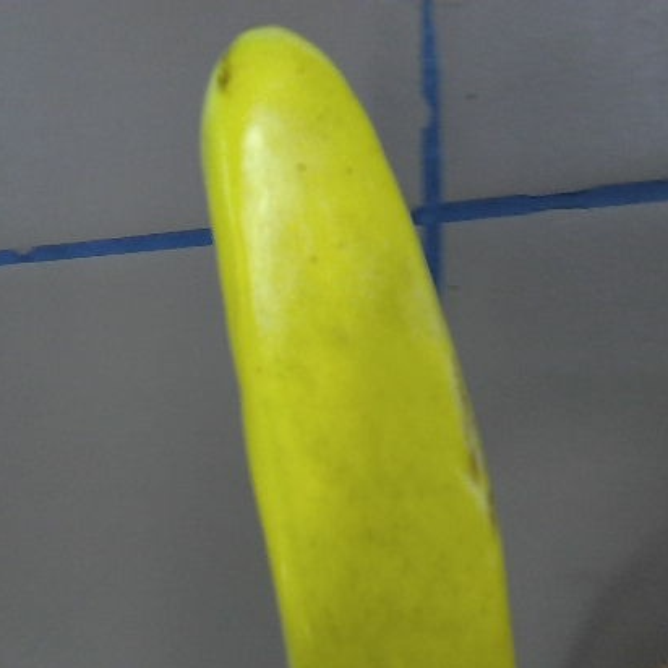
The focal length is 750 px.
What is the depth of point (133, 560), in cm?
42.5
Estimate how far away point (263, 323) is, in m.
0.126
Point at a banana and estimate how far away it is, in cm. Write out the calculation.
Position in the image: (362, 446)
Opposite edges: (245, 430), (465, 386)
Size in the image = sqrt((465 - 245)**2 + (430 - 386)**2) = 224 px
Physical size ~ 3.8 cm
Distance from the camera = focal length * physical size / size in the image = 750 * 3.8 / 224 = 12.7 cm
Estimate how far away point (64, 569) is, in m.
0.442
